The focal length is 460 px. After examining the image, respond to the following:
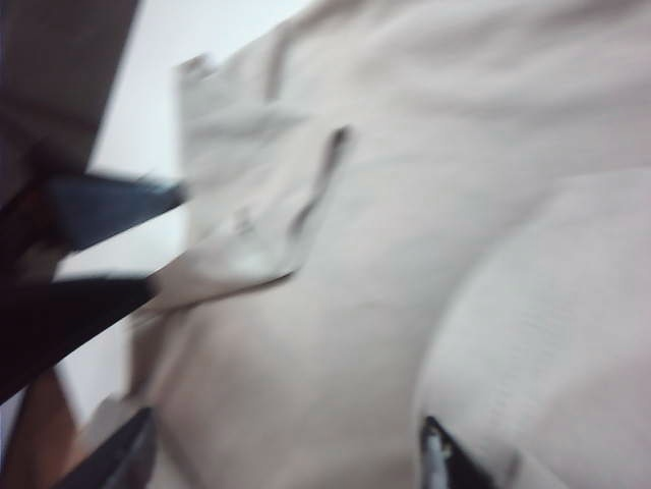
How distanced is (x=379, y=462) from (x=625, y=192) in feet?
0.435

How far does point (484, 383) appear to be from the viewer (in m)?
0.160

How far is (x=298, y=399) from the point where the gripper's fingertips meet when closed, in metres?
0.138

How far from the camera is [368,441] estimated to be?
19.2cm

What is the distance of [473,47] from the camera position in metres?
0.197

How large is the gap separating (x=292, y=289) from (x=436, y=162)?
0.100 m

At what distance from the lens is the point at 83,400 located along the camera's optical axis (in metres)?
0.493

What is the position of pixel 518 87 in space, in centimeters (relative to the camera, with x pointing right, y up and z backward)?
(7.2, 6.0, -17.8)

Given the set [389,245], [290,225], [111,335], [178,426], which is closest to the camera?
[389,245]

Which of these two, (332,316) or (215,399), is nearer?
(332,316)

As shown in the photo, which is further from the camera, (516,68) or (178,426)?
(178,426)

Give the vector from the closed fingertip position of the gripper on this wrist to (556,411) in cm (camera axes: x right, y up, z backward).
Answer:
(7.7, -1.4, -4.5)

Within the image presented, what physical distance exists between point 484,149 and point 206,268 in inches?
7.34

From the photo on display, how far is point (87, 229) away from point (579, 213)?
239 mm

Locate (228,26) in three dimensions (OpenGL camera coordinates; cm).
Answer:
(-9.0, 18.9, -40.6)

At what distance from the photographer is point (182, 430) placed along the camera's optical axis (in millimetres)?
314

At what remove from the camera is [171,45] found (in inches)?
20.26

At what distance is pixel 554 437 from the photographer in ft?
0.457

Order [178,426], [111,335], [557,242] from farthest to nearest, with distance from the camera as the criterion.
[111,335] > [178,426] > [557,242]

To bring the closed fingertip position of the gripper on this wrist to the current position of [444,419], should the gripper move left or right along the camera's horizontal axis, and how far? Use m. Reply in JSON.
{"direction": "right", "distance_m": 0.050}

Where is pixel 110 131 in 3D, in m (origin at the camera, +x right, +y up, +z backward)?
(-0.301, 0.151, -0.633)

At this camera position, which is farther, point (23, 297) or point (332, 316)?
point (332, 316)

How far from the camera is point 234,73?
37.4 cm

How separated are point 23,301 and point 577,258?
0.196 meters

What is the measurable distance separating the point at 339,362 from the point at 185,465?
16.4cm

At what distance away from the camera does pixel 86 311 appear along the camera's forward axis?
0.184 m

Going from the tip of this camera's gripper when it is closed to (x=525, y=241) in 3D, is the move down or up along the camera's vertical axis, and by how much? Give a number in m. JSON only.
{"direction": "up", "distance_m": 0.038}
